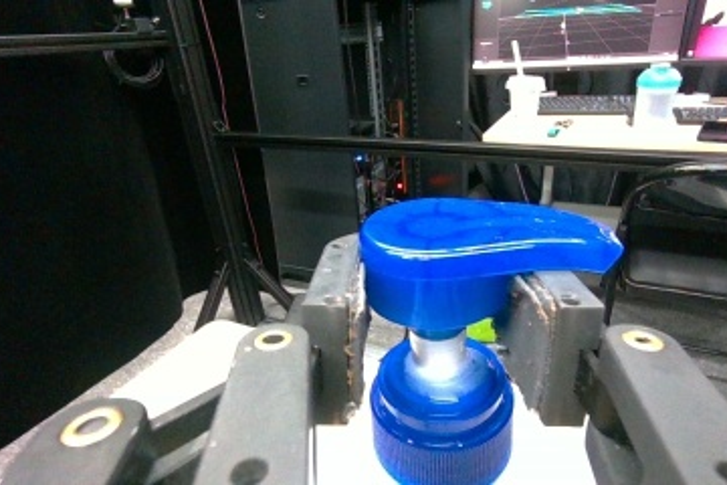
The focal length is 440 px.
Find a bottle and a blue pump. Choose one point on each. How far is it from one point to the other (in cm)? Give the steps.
Bottle: at (659, 81), depth: about 97.4 cm
Blue pump: at (435, 415), depth: about 9.0 cm
Offset in the image plane: about 70.3 cm
Depth offset = 97.4 - 9.0 = 88.4 cm
Total distance = sqrt(offset in the image plane^2 + depth offset^2) = sqrt(70.3^2 + 88.4^2) = 112.9 cm
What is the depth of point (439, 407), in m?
0.091
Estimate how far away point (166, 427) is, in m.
0.063
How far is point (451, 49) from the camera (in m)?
1.529
